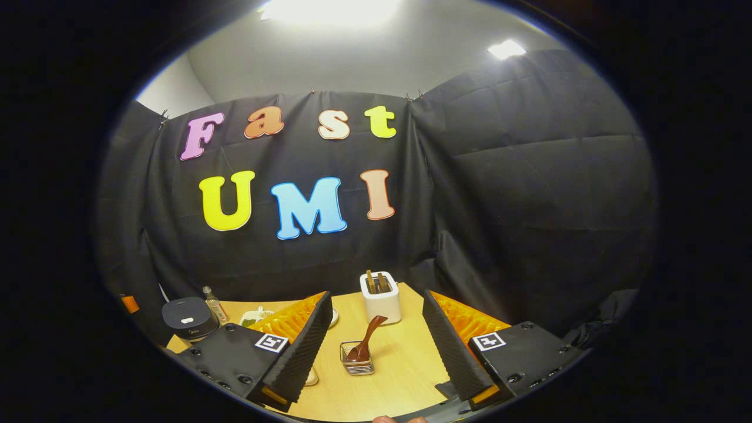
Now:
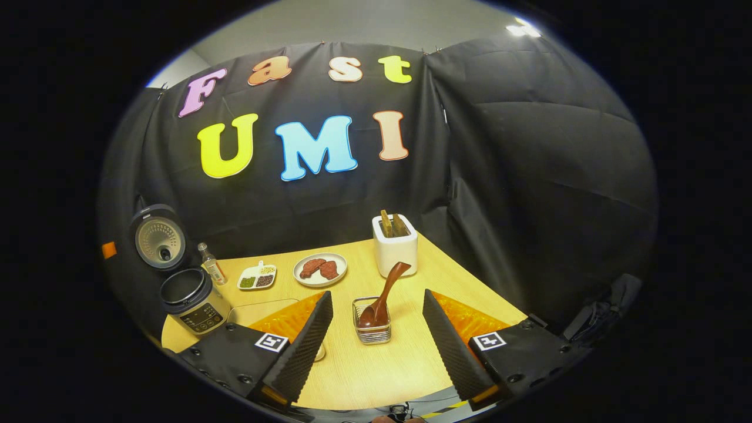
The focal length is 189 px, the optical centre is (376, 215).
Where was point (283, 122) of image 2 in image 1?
[278, 182]
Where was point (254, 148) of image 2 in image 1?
[252, 206]
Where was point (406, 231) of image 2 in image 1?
[389, 288]
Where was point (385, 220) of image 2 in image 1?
[370, 278]
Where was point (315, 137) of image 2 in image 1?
[307, 199]
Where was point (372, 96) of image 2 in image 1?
[359, 154]
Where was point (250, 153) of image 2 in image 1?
[249, 210]
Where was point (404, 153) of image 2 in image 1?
[390, 211]
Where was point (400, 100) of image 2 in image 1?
[386, 157]
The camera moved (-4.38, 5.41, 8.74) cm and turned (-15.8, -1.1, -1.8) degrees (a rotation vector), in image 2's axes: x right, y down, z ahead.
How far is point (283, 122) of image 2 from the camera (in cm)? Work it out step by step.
In image 1: (278, 182)
Lens distortion: too large to triangulate
Depth ≈ 69.1 cm
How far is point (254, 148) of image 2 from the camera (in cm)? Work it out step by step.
In image 1: (252, 206)
Lens distortion: too large to triangulate
Depth ≈ 66.4 cm
